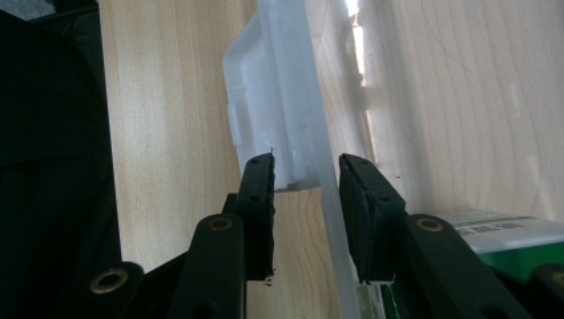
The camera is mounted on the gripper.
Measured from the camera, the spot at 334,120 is 0.184 m away.
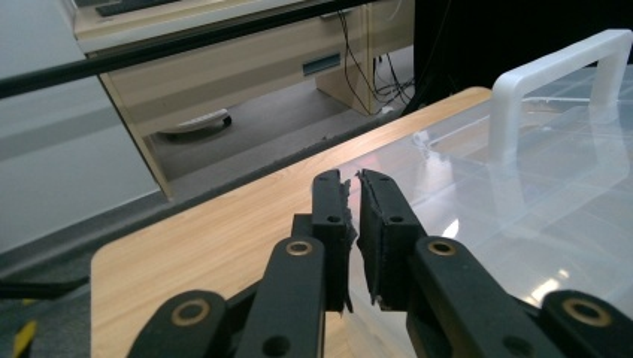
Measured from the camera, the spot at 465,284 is 0.061 m away.
